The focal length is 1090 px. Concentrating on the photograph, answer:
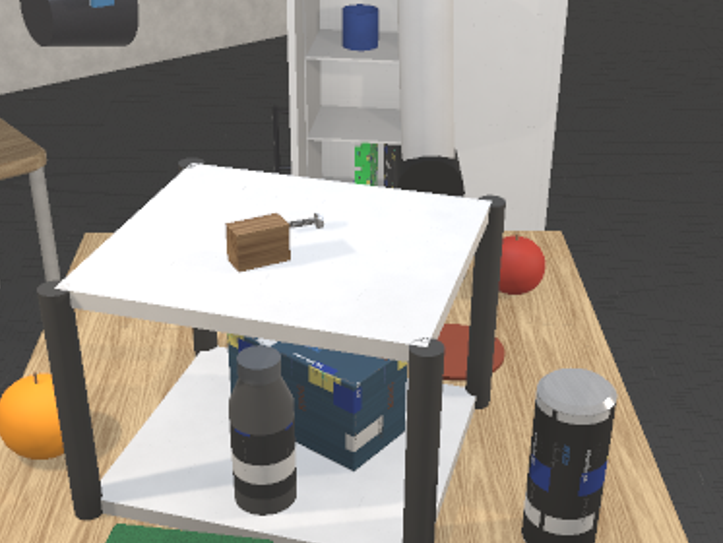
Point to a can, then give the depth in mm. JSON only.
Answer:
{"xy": [566, 462], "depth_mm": 714}

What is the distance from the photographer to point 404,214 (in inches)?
32.21

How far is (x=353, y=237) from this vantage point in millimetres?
783

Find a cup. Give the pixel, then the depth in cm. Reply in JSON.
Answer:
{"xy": [72, 12], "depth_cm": 96.4}

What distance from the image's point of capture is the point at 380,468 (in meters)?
0.83

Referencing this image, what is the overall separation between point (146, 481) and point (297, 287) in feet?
0.70

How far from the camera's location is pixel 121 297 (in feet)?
2.31

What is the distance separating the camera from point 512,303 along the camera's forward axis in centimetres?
107.9

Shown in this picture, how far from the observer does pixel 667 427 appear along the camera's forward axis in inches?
81.90

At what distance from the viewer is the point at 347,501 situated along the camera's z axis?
31.36 inches

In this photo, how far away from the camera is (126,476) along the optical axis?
2.695ft

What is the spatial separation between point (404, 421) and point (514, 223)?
5.263ft

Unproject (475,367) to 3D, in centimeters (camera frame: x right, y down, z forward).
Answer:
(9.5, 8.0, 90.2)

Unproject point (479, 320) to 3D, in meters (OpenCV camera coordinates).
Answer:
(0.096, 0.040, 0.880)
